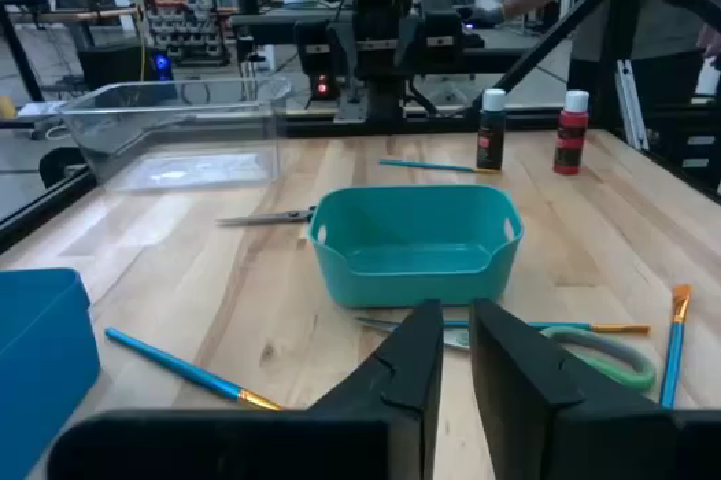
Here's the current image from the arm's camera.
how far sideways is the small teal tray seen at [414, 242] from the tool tip
Answer: 1.3 cm to the left
If the gripper were to line up with the green-handled scissors seen at [639, 377], would it shift left or right?
Answer: right
From the fingertips, how far forward (along the gripper axis) is the green-handled scissors seen at [639, 377]?
Answer: 12.9 cm
Would a 40 cm advance of the TCP along its approach vector fall short of the small teal tray seen at [414, 242]?
Answer: no
